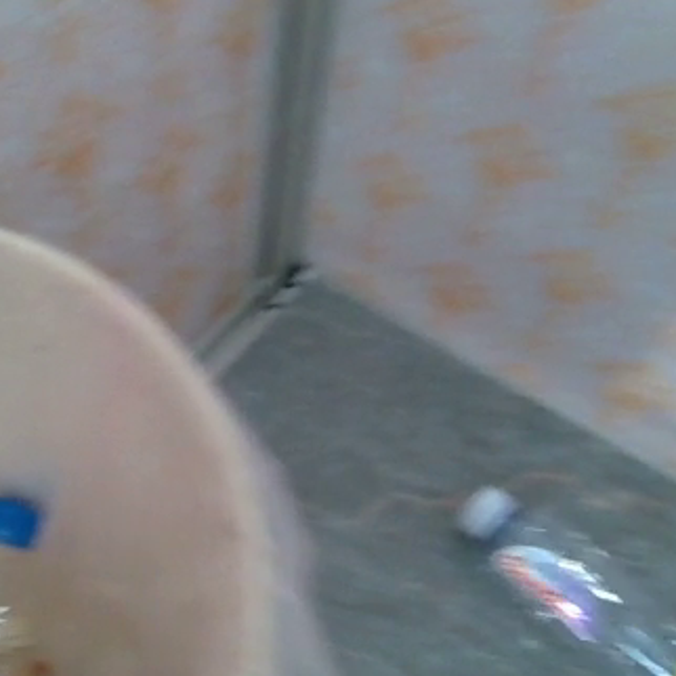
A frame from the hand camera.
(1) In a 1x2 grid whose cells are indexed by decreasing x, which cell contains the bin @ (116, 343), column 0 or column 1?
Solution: column 1
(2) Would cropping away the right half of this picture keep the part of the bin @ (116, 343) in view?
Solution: yes
